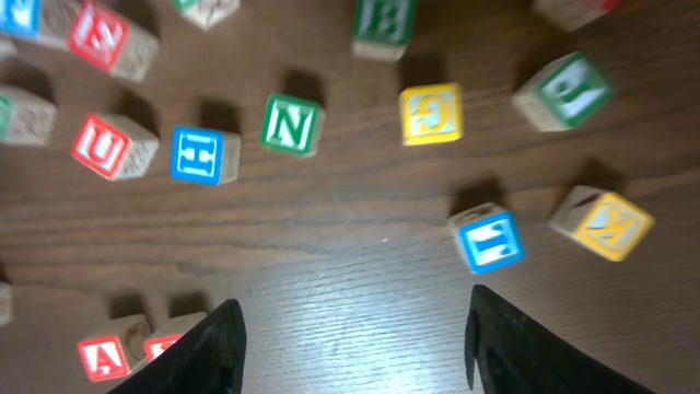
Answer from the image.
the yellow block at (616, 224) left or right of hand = right
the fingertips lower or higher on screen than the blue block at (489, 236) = lower
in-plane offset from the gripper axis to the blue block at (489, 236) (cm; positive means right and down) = (8.0, 3.3)
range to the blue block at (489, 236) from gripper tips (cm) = 13.3
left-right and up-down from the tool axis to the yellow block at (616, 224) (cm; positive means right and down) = (14.8, 2.4)
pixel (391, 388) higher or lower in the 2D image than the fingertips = lower
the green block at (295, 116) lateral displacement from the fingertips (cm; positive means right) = -2.9
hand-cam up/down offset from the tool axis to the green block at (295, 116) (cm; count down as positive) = -2.9
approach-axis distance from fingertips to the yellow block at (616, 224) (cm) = 9.8
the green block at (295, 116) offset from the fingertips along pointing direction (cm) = 12.6
